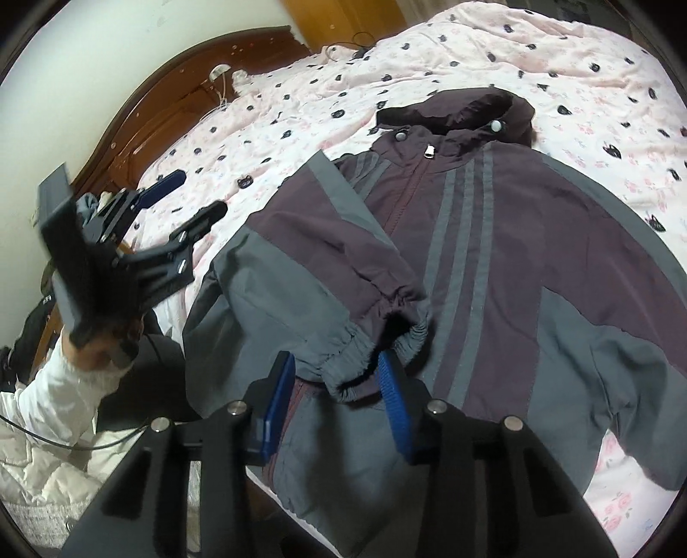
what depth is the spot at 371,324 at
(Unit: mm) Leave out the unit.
153
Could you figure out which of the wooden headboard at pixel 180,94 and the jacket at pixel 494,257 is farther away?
wooden headboard
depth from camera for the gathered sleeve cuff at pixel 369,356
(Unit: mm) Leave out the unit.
144
